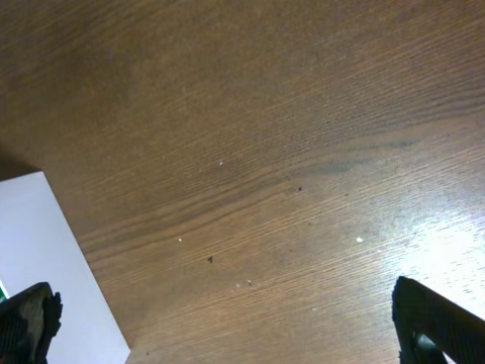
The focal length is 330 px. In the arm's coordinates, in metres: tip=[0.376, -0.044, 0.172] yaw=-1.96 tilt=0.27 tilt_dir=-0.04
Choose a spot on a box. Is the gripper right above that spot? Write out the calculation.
Box: pixel (9, 210)
Spot straight below the gripper: (234, 185)
Error right in the image ≈ -0.159 m
Error up in the image ≈ -0.011 m
Image right, in the arm's axes = (cos(yaw), sin(yaw)) = (cos(-1.96), sin(-1.96)) = (-0.379, -0.925)
Image up, in the arm's axes = (-sin(yaw), cos(yaw)) = (0.925, -0.379)
Move = error right × image right + error up × image up = -0.159 × (-0.379, -0.925) + (-0.011) × (0.925, -0.379) = (0.050, 0.151) m
New position = tip + move = (0.376, -0.044) + (0.050, 0.151) = (0.426, 0.107) m
Length of the move = √(0.050² + 0.151²) = 0.159 m
Lined up (within 0.02 m)? 0.159 ≥ 0.02, so no
